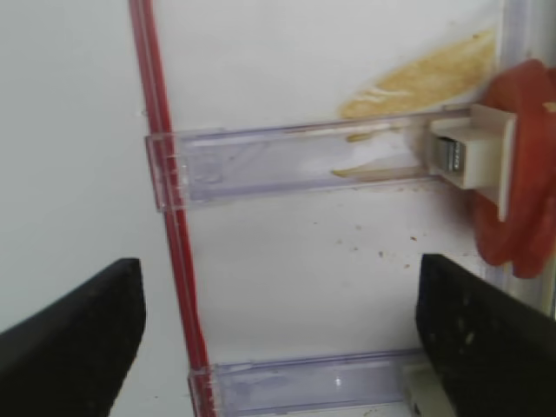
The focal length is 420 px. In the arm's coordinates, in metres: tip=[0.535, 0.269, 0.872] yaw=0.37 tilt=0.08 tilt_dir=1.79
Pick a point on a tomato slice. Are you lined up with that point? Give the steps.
Tomato slice: at (524, 91)
Where the gripper would land: (276, 186)
Error right in the image ≈ 0.093 m
Error up in the image ≈ 0.049 m
Image right, in the arm's axes = (cos(yaw), sin(yaw)) = (cos(0.37), sin(0.37)) = (0.932, 0.362)
Image up, in the arm's axes = (-sin(yaw), cos(yaw)) = (-0.362, 0.932)
Move = error right × image right + error up × image up = 0.093 × (0.932, 0.362) + 0.049 × (-0.362, 0.932) = (0.069, 0.079) m
Goal = tip + move = (0.535, 0.269) + (0.069, 0.079) = (0.604, 0.348) m
Length of the move = √(0.069² + 0.079²) = 0.105 m
Lined up (within 0.02 m)? 0.105 ≥ 0.02, so no
